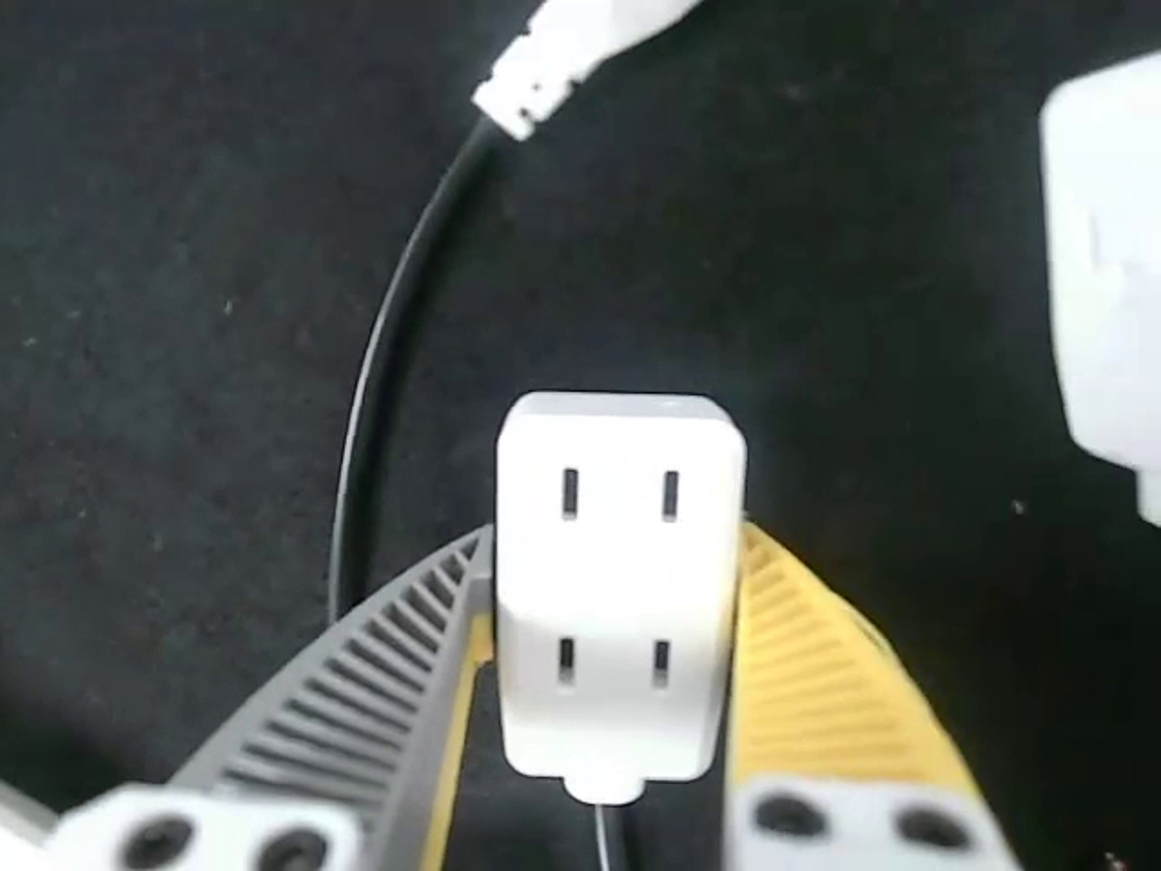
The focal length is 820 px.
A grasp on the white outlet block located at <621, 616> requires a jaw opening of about 3.2 centimeters.
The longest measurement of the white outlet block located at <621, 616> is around 5.7 centimeters.
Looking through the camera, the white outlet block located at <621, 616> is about 11.0 centimeters away.
